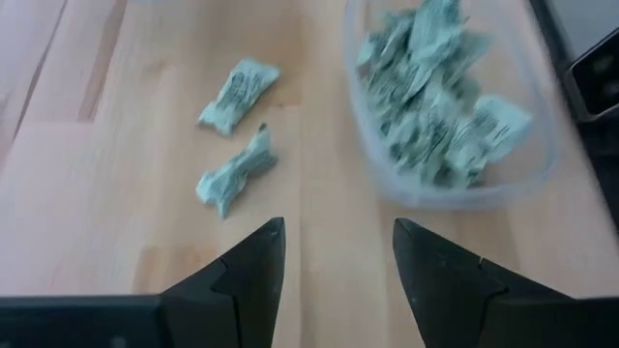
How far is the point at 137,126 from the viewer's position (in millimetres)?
196

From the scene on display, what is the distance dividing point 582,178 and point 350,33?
7.20 inches

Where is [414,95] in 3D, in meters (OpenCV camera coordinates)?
(0.056, -0.045, 0.172)

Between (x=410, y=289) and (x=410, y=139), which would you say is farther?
(x=410, y=139)

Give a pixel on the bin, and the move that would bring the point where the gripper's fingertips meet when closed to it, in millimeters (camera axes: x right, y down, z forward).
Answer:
[445,194], offset (67, -9, 71)

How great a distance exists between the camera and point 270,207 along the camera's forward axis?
0.18 m

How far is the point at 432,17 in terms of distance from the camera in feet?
0.57

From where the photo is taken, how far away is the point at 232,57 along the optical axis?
21.9cm

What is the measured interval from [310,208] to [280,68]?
0.10m

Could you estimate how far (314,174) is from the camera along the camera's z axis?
19.0cm

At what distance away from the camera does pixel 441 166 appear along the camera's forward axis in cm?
16.8

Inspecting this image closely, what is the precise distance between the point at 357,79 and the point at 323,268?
5.04 inches

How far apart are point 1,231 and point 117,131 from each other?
7.9 cm

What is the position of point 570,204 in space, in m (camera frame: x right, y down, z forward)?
(0.158, 0.017, 0.190)

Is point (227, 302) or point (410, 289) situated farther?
point (410, 289)

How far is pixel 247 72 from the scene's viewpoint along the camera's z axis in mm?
208

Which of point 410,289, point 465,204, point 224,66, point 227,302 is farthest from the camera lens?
point 224,66

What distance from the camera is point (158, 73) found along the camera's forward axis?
0.695ft
